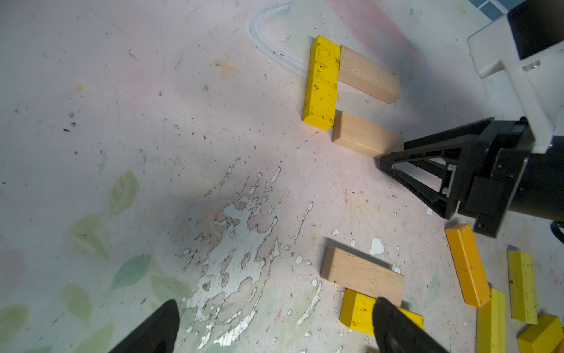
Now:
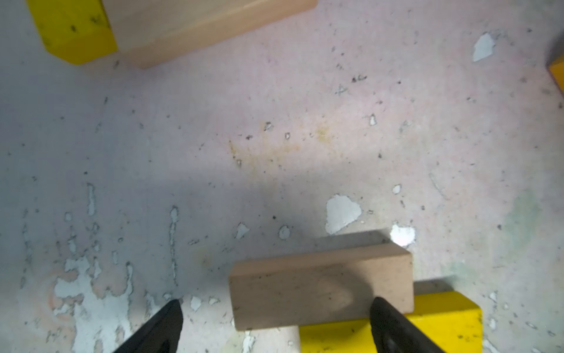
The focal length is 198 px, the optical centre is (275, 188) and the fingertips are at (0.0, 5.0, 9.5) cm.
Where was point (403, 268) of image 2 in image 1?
[400, 281]
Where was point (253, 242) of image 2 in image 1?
[339, 240]
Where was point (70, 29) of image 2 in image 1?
[321, 116]
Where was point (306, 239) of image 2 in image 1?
[360, 251]
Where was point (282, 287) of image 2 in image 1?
[355, 265]
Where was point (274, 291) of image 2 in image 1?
[352, 265]
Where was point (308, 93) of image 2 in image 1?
[378, 190]
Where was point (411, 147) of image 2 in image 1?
[405, 233]
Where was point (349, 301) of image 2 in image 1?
[379, 288]
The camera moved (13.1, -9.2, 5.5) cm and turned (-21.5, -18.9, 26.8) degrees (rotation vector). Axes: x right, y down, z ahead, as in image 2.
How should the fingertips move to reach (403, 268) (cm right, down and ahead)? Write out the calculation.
Same point in image 1: (400, 281)
Lens distortion: small
Without the rotation = (400, 281) rotated by (21.5, 18.9, -26.8) degrees = (530, 119)
Shift in y = 119 − 268 = -149 px
Pixels from centre = 119 − 188 = -69 px
Depth = (focal length × move down − pixels from centre × move ahead) ÷ shift = (198 × (-9.2) − (-69) × 5.5) ÷ (-149) = (-1821.6 − (-379.5)) ÷ (-149) = -1442.1 ÷ (-149) = 9.7 cm
Right of the camera ≈ 6.3 cm
Down from the camera ≈ 3.6 cm
From the fingertips = (right, down, depth) − fingertips = (6.3, 3.6, 9.7) − (0.0, 5.0, 9.5) = (6.3, -1.4, 0.2) cm
If I closed now, would that point be between the fingertips? no
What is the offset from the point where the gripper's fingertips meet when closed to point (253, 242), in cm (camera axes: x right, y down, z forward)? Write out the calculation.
Same point in image 1: (339, 240)
Lens distortion: small
Without the rotation = (339, 240) rotated by (21.5, 18.9, -26.8) degrees = (424, 110)
Shift in x = 424 − 253 = 171 px
Pixels from centre = 424 − 275 = 149 px
Depth = (focal length × move right − pixels from centre × move ahead) ÷ shift = (198 × 13.1 − 149 × 5.5) ÷ 171 = (2593.8 − 819.5) ÷ 171 = 1774.3 ÷ 171 = 10.4 cm
Right of the camera ≈ -1.2 cm
Down from the camera ≈ 2.6 cm
From the fingertips = (right, down, depth) − fingertips = (-1.2, 2.6, 10.4) − (0.0, 5.0, 9.5) = (-1.2, -2.4, 0.9) cm
If I closed now, would that point be between the fingertips? no
